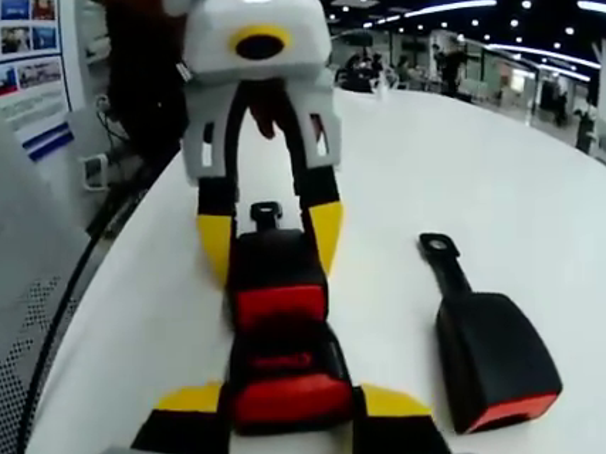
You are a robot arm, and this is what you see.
the point at x=83, y=145 depth estimate ... 151.3 centimetres
camera range to the point at x=268, y=187 ... 31.7 centimetres
distance from camera to the point at x=244, y=183 ... 33.0 centimetres
depth offset the point at x=366, y=297 relative to the point at x=496, y=355 ... 7.4 centimetres
the point at x=205, y=241 z distance from camera ... 16.9 centimetres
viewer distance to the point at x=354, y=193 ... 29.9 centimetres
the point at x=83, y=145 → the point at x=244, y=183 length ... 185.8 centimetres
